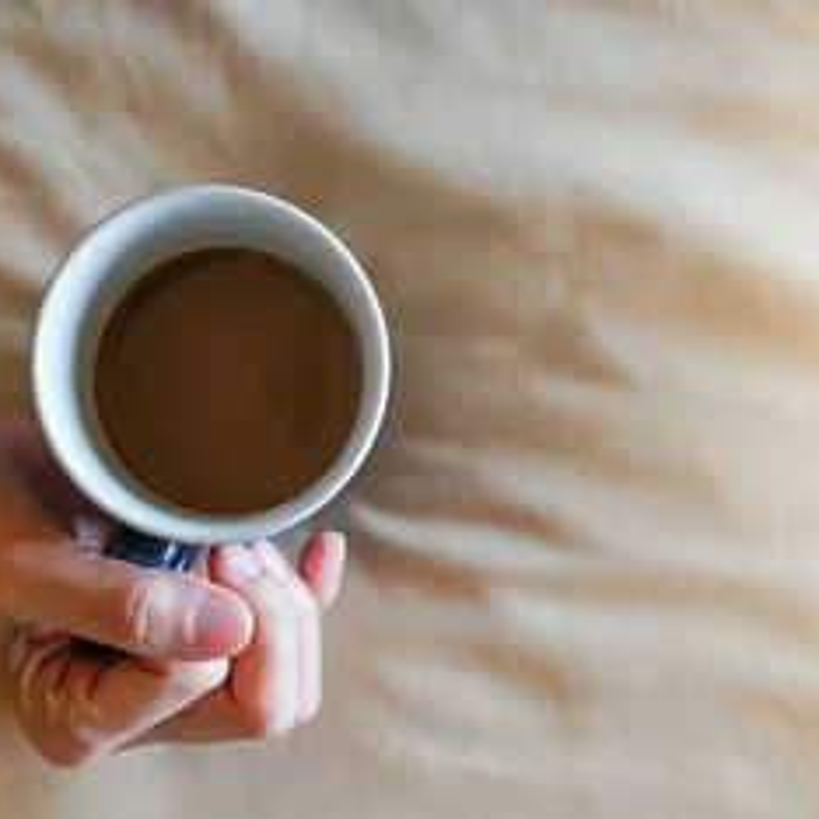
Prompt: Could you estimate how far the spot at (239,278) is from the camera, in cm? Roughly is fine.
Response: 66

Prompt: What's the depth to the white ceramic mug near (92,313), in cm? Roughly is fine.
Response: 63

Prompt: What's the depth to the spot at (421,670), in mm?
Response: 685

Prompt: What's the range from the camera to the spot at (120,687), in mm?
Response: 635

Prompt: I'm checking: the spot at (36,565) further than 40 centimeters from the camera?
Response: Yep

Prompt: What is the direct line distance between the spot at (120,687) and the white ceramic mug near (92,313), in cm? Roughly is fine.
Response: 9

